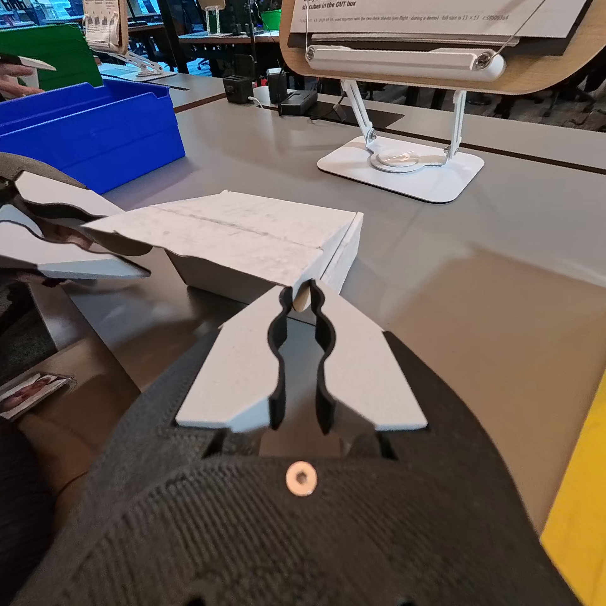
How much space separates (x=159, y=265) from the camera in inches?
11.49

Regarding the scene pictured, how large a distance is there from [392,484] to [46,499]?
247mm

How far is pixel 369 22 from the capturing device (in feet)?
0.869

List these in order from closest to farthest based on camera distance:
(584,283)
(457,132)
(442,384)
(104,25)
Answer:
(442,384), (584,283), (457,132), (104,25)

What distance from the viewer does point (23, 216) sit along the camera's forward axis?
0.196m

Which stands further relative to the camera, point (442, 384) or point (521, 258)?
point (521, 258)

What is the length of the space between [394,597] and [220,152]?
0.590 m

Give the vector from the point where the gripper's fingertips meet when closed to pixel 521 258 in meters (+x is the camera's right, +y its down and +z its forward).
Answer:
(0.226, -0.031, 0.110)

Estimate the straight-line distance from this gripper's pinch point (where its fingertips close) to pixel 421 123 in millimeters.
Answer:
569

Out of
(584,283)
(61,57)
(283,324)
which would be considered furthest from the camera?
(61,57)

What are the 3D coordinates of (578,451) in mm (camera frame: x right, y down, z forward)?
(163, 88, 150)

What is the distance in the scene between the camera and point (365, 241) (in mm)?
297

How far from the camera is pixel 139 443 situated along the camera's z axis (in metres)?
0.059

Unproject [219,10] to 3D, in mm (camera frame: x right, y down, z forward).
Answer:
(-660, -2316, 2011)

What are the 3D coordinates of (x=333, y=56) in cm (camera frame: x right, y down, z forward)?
(3.4, -27.9, 28.7)

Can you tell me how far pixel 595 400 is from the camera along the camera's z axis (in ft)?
0.556

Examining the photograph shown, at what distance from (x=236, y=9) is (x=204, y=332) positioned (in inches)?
115.84

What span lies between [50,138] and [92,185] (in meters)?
0.072

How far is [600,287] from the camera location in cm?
23.3

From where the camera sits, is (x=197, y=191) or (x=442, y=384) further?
(x=197, y=191)

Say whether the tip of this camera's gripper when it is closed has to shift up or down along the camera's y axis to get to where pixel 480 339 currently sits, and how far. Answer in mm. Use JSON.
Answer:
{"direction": "down", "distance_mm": 44}

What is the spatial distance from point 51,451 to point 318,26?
0.517 metres

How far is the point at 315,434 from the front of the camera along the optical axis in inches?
6.75

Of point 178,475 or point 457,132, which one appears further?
point 457,132

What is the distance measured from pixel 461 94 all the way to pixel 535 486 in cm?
36.4

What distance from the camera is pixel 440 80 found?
0.830 ft

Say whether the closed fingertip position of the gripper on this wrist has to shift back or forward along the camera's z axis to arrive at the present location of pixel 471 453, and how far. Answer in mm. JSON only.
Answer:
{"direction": "back", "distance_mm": 95}
